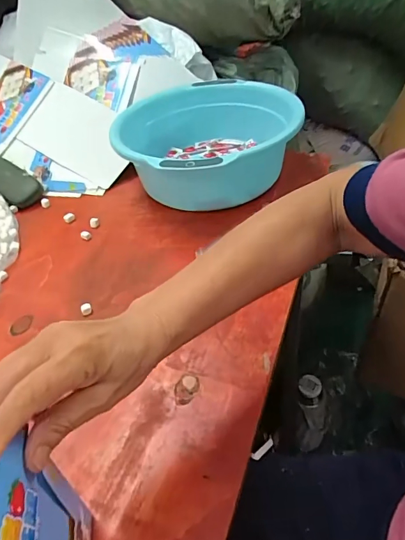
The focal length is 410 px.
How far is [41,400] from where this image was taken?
0.231 metres

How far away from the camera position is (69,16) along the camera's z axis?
817 mm

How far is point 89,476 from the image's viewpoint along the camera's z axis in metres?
0.374

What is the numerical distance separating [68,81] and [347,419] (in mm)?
987

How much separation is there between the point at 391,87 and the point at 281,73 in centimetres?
42.9

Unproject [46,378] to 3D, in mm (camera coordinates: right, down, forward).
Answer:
(-88, 61, 235)

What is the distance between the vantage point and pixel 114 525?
344mm

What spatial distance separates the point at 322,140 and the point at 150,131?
74.4 centimetres

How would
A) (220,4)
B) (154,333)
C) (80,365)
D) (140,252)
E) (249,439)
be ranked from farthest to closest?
1. (220,4)
2. (140,252)
3. (249,439)
4. (154,333)
5. (80,365)

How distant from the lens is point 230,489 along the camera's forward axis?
1.163 feet

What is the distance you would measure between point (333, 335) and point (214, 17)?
921 mm

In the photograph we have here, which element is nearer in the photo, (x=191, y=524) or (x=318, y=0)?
(x=191, y=524)

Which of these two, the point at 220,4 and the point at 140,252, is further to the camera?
the point at 220,4

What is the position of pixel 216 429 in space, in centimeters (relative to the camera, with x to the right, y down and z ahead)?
(1.2, 14.7, 39.2)

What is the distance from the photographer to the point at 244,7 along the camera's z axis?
808 millimetres

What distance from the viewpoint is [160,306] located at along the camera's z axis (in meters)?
0.320

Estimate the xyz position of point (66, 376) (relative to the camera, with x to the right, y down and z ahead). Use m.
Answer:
(-0.078, 0.060, 0.240)

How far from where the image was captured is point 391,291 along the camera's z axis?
63.0 cm

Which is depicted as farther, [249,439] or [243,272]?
[249,439]

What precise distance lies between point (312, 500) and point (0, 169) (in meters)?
0.676

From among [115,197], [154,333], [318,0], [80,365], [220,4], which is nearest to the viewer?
[80,365]

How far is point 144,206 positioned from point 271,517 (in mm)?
448

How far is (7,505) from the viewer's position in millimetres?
222
